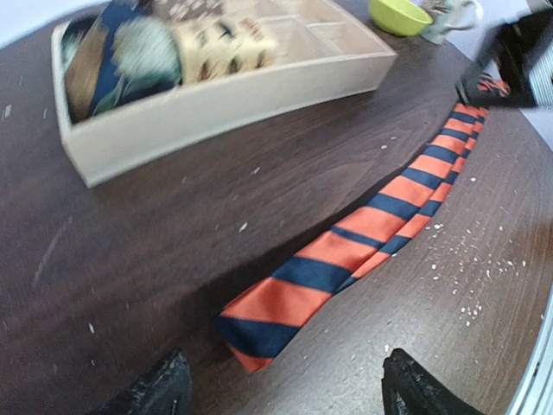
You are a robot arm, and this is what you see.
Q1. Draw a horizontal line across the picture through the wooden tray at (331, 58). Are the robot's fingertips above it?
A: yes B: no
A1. B

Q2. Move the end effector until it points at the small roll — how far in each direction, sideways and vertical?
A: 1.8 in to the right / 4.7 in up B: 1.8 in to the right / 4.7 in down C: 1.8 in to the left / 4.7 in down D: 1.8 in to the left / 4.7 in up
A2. D

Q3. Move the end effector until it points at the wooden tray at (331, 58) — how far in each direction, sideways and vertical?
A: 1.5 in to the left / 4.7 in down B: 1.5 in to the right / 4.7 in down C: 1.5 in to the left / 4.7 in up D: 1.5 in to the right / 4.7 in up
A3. D

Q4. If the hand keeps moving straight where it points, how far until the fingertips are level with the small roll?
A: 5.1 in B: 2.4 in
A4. A

